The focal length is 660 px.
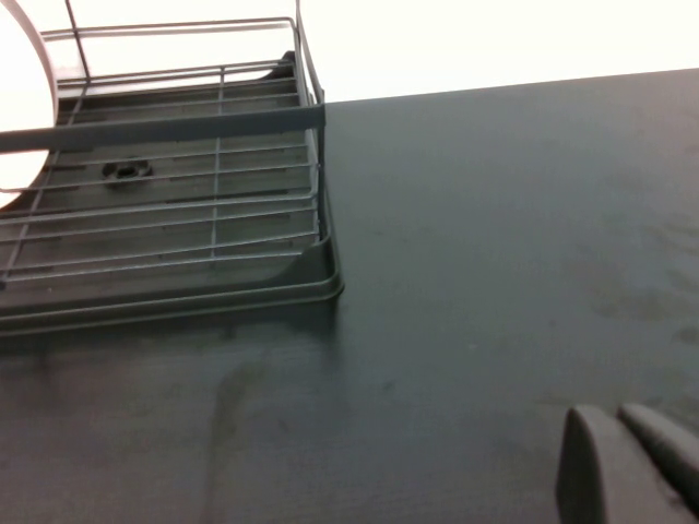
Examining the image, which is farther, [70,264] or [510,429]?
[70,264]

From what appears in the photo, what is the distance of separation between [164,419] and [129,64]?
15.54 inches

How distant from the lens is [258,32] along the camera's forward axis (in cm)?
60.7

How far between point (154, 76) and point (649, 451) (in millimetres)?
597

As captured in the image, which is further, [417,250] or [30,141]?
[417,250]

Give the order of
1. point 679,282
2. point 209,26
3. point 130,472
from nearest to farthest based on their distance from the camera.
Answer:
point 130,472 < point 679,282 < point 209,26

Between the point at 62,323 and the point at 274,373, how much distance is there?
131 mm

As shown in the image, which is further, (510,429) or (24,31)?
(24,31)

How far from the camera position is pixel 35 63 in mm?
443

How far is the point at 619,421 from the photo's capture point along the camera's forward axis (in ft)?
0.351

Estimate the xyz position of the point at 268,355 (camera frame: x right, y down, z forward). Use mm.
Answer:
(-44, 44, 364)

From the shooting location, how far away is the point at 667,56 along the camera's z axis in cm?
65.1

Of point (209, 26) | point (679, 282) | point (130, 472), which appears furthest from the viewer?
point (209, 26)

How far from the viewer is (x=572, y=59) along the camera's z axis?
0.642 meters

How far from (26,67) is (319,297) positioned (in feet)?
0.824

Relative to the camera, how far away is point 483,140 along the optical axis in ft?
1.737

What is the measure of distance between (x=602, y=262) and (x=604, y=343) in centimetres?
7.0

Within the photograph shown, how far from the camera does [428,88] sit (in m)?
0.623

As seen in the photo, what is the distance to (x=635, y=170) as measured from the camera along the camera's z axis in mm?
494

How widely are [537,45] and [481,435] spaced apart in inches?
17.31

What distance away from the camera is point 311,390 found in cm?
34.5

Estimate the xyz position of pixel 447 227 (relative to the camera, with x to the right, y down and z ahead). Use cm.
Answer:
(6.7, -3.3, 44.6)

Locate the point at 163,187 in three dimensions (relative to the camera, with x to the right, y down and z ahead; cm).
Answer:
(-13.4, -6.5, 48.6)
